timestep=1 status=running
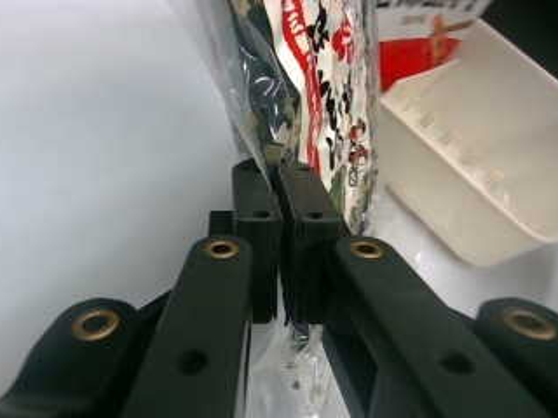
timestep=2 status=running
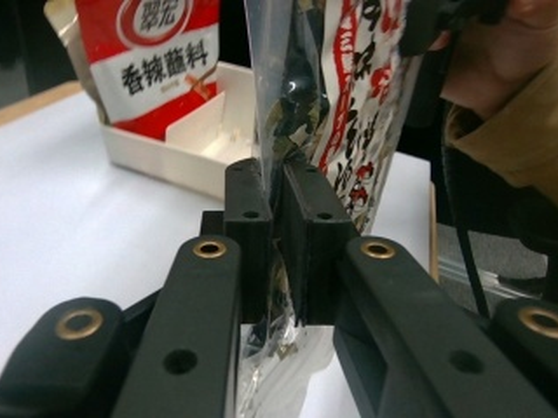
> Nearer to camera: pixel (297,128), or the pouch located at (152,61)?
Pixel (297,128)
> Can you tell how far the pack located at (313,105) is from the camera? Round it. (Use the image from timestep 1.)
13 cm
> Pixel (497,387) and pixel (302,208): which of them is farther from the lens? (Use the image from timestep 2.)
Pixel (302,208)
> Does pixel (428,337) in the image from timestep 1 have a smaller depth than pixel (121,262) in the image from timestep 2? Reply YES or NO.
YES
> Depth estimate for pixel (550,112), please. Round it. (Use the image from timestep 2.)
26 cm
